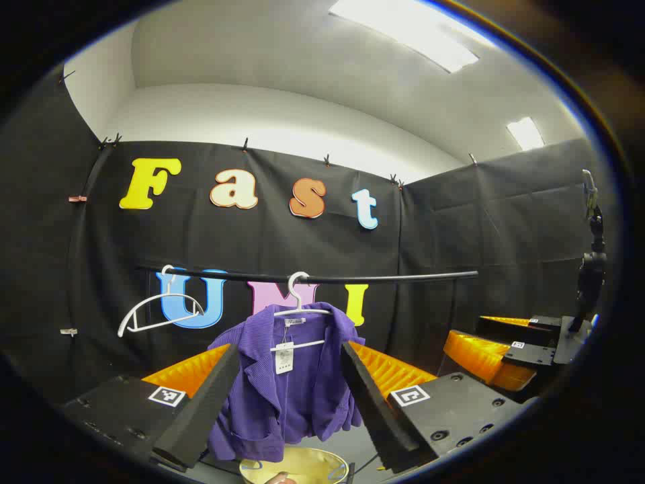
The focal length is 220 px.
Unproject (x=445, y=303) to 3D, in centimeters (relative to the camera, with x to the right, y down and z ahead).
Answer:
(62.5, 33.5, 90.5)

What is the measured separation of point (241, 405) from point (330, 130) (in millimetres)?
2014

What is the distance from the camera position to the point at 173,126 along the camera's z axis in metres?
0.977

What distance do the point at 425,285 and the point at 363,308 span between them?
0.360 metres

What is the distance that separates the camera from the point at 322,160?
1.207 meters

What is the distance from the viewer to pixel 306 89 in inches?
66.38

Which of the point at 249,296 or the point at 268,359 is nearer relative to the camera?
the point at 268,359

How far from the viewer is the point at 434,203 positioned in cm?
103.3

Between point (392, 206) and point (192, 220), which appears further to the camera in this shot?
point (392, 206)

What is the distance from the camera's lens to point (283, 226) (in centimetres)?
100.3

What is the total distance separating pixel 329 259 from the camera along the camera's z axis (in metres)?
1.057

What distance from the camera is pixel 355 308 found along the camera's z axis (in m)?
1.036

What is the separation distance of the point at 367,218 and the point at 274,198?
0.500 m

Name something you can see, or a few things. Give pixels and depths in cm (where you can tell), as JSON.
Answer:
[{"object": "purple ribbed jacket", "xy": [290, 396], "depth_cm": 42.1}, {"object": "black rail", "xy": [330, 279], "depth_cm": 43.8}, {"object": "pale yellow laundry hamper", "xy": [293, 465]}, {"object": "empty white hanger", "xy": [156, 316]}, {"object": "dark stand", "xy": [589, 269]}]

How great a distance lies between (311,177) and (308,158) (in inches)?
5.71

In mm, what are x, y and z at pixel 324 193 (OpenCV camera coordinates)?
(17, -294, 1134)

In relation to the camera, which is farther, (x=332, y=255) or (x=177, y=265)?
(x=332, y=255)

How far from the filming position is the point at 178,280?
2.413 ft
